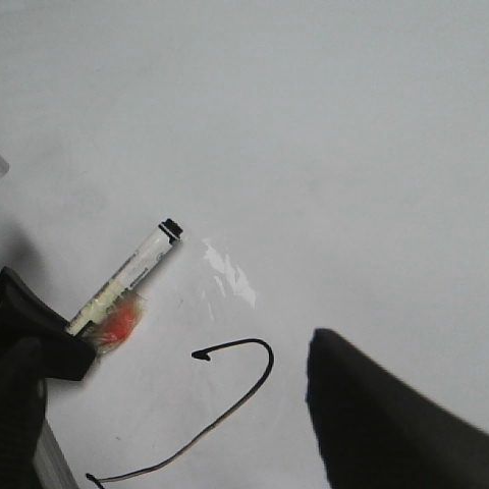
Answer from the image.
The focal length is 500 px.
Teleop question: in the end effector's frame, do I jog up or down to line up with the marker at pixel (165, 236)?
down
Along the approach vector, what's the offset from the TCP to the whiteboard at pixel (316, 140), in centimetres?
20.2 cm
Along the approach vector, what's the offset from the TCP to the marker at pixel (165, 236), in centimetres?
20.6 cm
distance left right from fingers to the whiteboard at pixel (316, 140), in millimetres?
right: 85 mm
